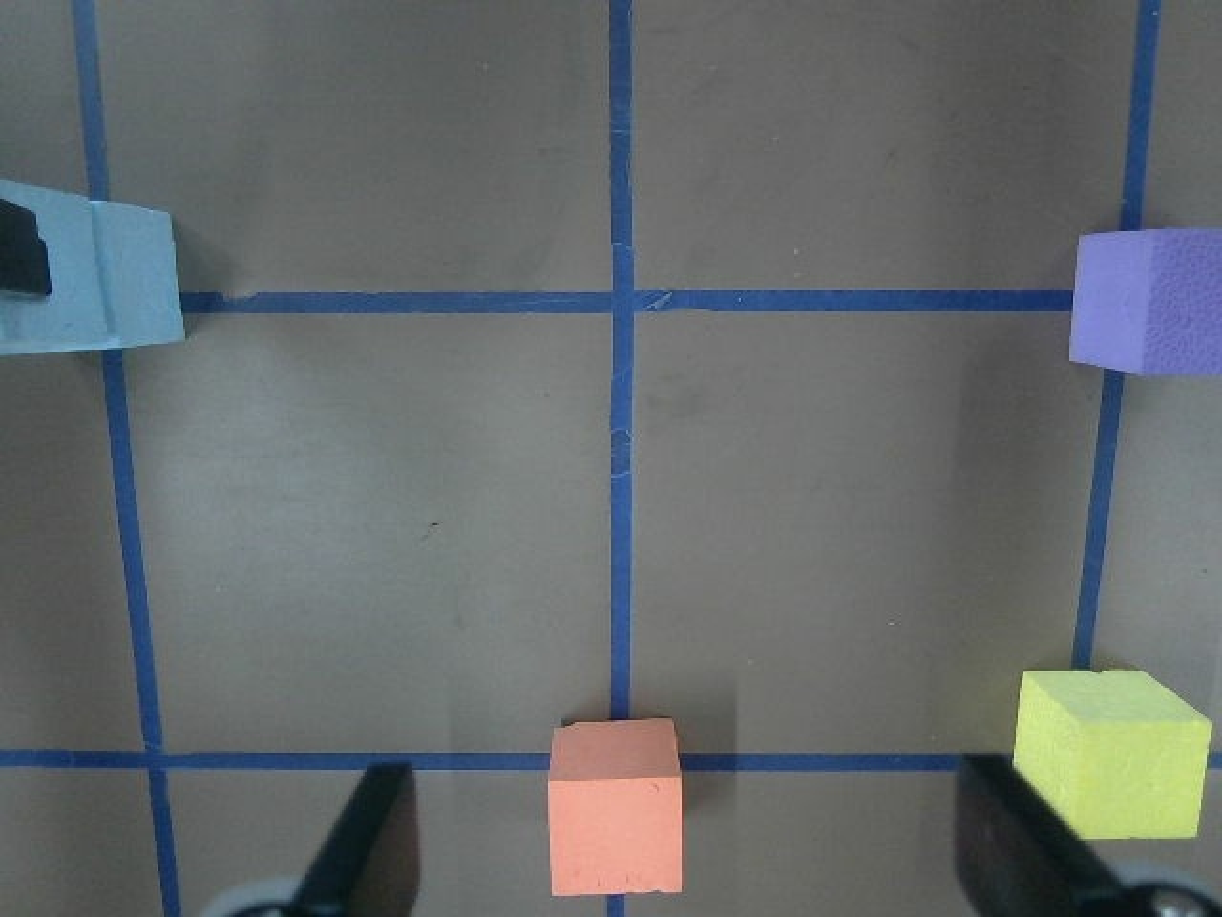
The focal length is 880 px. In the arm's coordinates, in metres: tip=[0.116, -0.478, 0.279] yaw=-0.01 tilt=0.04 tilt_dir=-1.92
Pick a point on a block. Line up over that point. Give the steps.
Block: at (613, 778)
Where the gripper would land: (649, 501)
Offset right in the picture: about -0.018 m
Offset up in the picture: about -0.118 m
Picture right, in the arm's axes = (cos(yaw), sin(yaw)) = (cos(-0.01), sin(-0.01)) = (1.000, -0.010)
Picture up, in the arm's axes = (-sin(yaw), cos(yaw)) = (0.010, 1.000)
Move = offset right * picture right + offset up * picture up = -0.018 * (1.000, -0.010) + (-0.118) * (0.010, 1.000) = (-0.019, -0.118) m
Goal = tip + move = (0.116, -0.478) + (-0.019, -0.118) = (0.097, -0.596) m
Distance to move = sqrt((-0.019)^2 + (-0.118)^2) = 0.120 m
Lined up before the move (within 0.02 m)? 0.120 >= 0.02, so no
